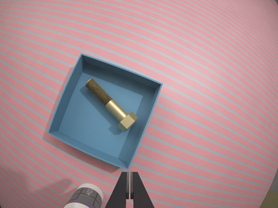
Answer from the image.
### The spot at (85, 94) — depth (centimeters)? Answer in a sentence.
From where the picture was taken, the spot at (85, 94) is about 20.3 cm away.

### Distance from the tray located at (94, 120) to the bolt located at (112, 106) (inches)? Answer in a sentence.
The straight-line distance between the bolt located at (112, 106) and the tray located at (94, 120) is 1.6 in.

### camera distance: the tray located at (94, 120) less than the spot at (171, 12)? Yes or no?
yes

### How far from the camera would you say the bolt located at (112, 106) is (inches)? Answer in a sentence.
The distance from the camera to the bolt located at (112, 106) is 7.3 in.

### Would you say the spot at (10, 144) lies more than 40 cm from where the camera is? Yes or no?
no

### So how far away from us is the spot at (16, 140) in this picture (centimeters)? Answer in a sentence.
The range from the camera to the spot at (16, 140) is 18.5 cm.

